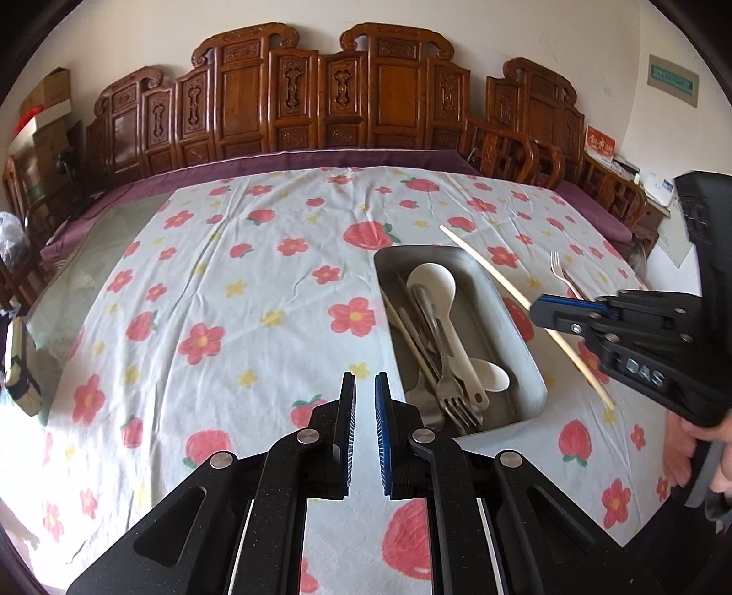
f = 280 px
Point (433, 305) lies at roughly 11.7 inches from the camera.
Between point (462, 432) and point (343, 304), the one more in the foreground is point (462, 432).
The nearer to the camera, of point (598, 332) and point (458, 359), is point (598, 332).
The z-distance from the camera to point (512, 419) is 8.8 inches.
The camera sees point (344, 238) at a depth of 15.7 inches.
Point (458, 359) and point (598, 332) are 5.6 inches apart.
